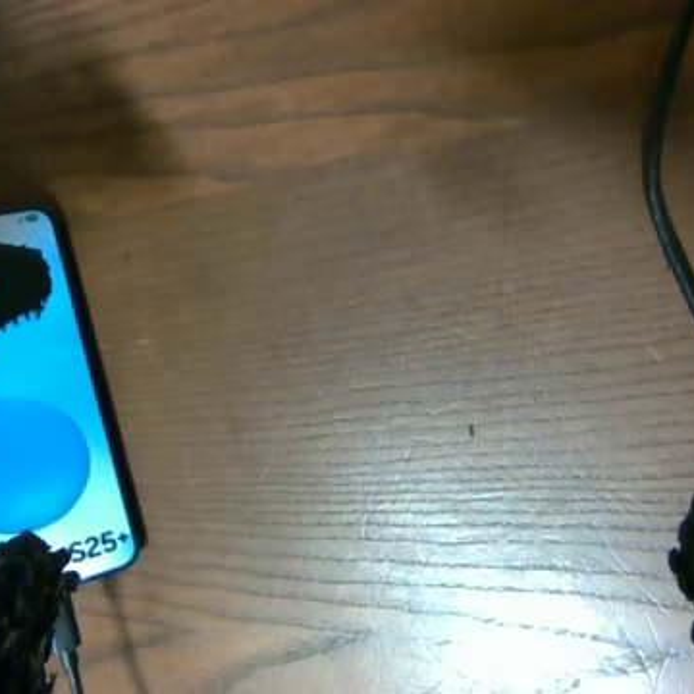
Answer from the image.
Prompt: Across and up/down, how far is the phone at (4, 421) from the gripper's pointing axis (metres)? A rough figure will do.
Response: 0.14 metres left, 0.07 metres down

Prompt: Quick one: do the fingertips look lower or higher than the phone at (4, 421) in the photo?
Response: lower

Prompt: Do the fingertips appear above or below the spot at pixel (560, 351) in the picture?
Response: below

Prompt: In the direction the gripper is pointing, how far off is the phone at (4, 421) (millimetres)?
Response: 149 millimetres

